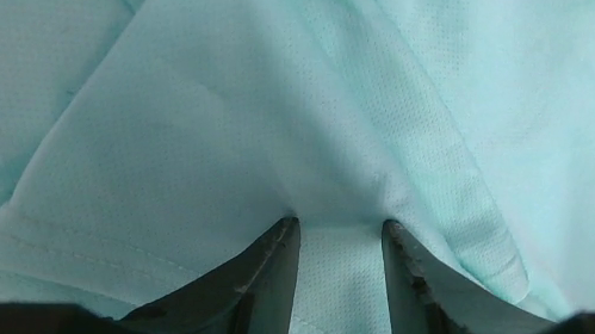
What's the range from the camera to the teal cloth located at (202, 59)? A rough figure will do.
Answer: 13 cm.
Looking at the gripper, is the teal cloth located at (202, 59) off to its left or its right?
Answer: Left.
